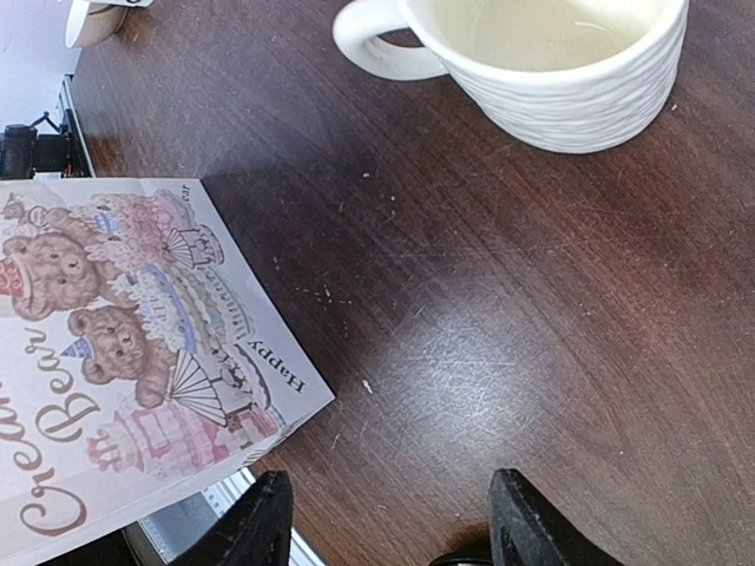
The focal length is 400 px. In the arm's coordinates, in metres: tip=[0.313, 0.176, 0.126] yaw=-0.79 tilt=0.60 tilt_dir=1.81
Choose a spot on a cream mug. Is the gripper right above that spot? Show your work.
Cream mug: at (585, 109)
Going straight down, the gripper lands at: (507, 364)
Error right in the picture ≈ 0.041 m
Error up in the picture ≈ 0.103 m
Picture right, in the arm's axes = (cos(yaw), sin(yaw)) = (cos(-0.79), sin(-0.79)) = (0.704, -0.710)
Picture up, in the arm's axes = (-sin(yaw), cos(yaw)) = (0.710, 0.704)
Move = error right · picture right + error up · picture up = 0.041 · (0.704, -0.710) + 0.103 · (0.710, 0.704) = (0.102, 0.043) m
Target = tip + move = (0.313, 0.176) + (0.102, 0.043) = (0.415, 0.219) m
Distance to move = √(0.102² + 0.043²) = 0.111 m
Lined up (within 0.02 m)? 0.111 ≥ 0.02, so no
